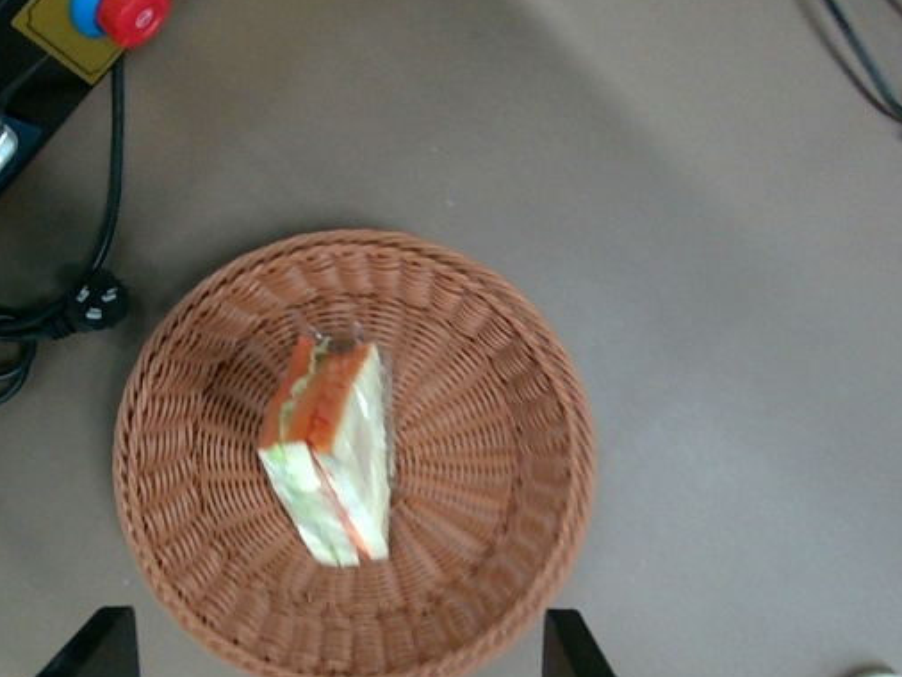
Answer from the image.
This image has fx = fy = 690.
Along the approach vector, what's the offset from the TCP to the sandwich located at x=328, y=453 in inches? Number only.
7.1
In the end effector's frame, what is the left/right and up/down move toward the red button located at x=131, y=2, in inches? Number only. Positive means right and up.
[-4.9, +8.7]
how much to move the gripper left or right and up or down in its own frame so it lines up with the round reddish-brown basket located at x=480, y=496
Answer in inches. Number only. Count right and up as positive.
[+2.7, -2.5]
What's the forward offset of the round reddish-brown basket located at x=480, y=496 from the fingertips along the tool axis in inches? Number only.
11.6
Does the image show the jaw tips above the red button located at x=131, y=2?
no
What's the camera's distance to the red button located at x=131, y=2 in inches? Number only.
14.0
